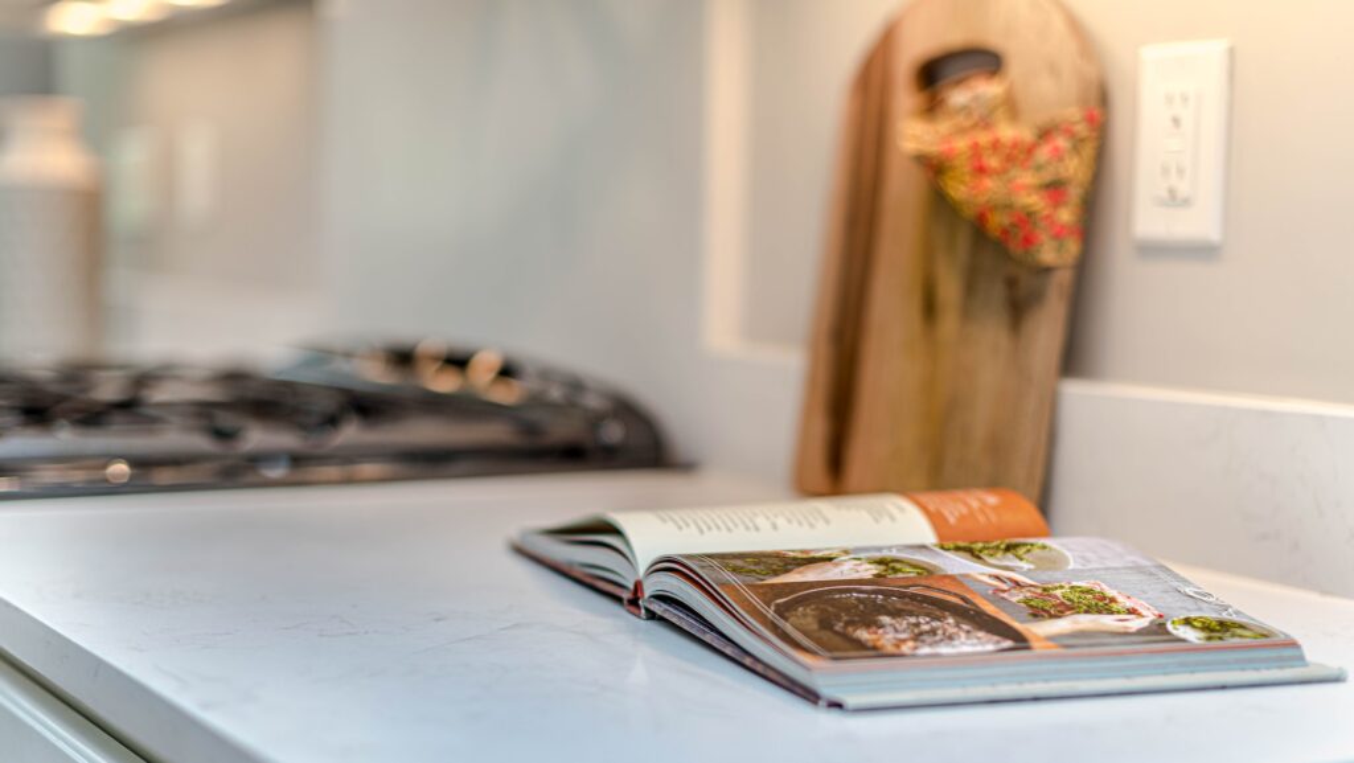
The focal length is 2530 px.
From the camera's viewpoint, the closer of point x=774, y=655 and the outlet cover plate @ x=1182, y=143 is point x=774, y=655.
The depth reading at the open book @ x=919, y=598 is 1.09 m.
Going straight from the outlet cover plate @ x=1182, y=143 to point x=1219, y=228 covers 0.05 m.
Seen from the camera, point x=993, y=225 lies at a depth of 1.44 m.
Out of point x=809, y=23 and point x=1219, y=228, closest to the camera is point x=1219, y=228.
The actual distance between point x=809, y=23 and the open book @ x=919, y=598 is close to 0.70 m.
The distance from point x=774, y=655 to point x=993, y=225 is 0.47 m.
